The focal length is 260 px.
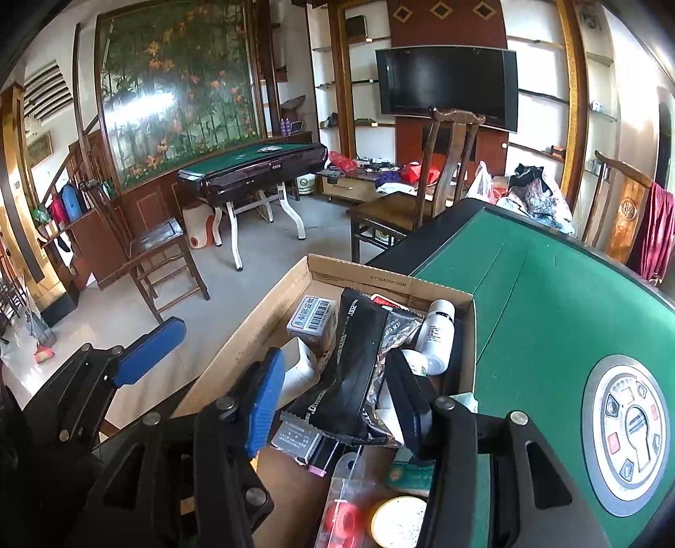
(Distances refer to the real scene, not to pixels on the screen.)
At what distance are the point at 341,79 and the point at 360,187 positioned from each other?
4.178 ft

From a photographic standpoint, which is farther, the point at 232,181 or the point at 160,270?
the point at 160,270

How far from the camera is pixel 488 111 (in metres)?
1.391

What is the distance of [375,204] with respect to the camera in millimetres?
1281

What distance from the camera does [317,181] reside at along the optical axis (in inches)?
111.52

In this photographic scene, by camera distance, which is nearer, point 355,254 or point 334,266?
point 334,266

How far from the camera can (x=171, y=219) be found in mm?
1526

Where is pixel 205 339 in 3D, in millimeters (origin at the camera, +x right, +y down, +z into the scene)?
(-721, 299, 1303)

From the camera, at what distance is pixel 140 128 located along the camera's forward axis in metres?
1.704

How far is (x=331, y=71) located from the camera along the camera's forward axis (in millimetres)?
2109

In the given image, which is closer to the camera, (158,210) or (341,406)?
(341,406)

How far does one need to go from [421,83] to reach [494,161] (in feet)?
2.969

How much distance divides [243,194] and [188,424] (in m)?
1.517

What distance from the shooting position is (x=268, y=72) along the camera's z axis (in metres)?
2.356

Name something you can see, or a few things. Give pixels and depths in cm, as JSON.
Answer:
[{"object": "green table", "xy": [549, 304], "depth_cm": 27.9}, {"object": "black foil pouch", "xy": [359, 371], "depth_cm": 16.2}]

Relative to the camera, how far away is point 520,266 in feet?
1.163

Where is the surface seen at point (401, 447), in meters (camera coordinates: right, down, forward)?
(0.049, 0.119, 0.160)

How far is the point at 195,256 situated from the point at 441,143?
2394 mm
